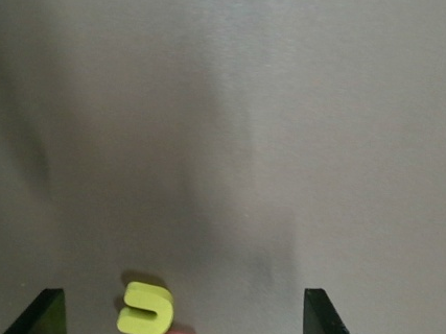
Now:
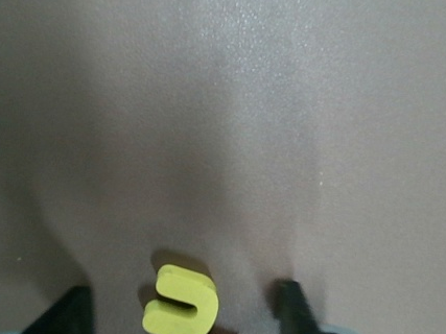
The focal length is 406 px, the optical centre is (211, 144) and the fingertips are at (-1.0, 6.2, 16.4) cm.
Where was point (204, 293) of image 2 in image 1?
[162, 303]
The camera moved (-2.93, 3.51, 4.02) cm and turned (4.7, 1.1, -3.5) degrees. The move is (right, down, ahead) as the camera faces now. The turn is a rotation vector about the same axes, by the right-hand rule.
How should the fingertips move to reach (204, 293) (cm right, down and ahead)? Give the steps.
Match in image 1: (162, 303)
Lens distortion: small
Corrected for the turn = (162, 303) rotated by (-4.7, -1.1, 3.5) degrees = (141, 340)
Disparity in x = 141 - 204 = -63 px
Pixels from centre = 141 - 211 = -70 px
Depth = (focal length × move right - pixels from centre × move ahead) / disparity = (406 × (-2.93) - (-70) × 4.02) / (-63) = (-1189.58 - (-281.4)) / (-63) = -908.18 / (-63) = 14.4 cm
Right of the camera = (x - centre x) × depth / focal length = (204 - 211) × 14.4 / 406 = -0.2 cm
Down from the camera = (y - centre y) × depth / focal length = (293 - 144) × 14.4 / 406 = 5.3 cm
From the fingertips = (right, down, depth) - fingertips = (-0.2, 5.3, 14.4) - (-1.0, 6.2, 16.4) = (0.8, -0.9, -2.0) cm
Is that point where the fingertips would close? maybe
